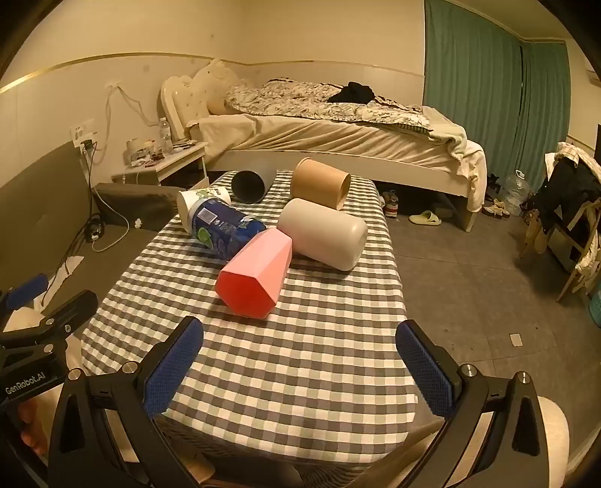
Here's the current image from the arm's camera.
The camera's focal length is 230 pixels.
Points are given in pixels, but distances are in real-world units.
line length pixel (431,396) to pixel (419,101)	298 centimeters
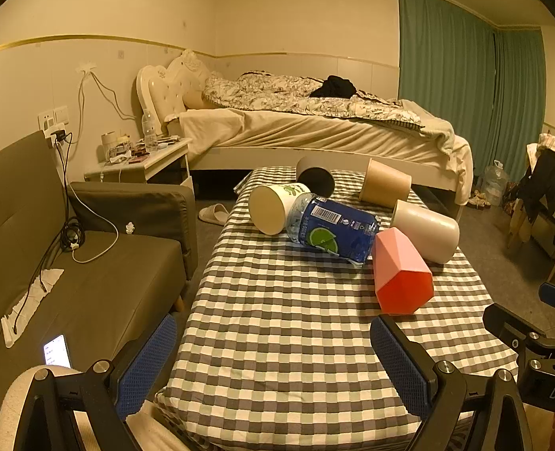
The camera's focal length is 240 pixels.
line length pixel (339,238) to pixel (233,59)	284 centimeters
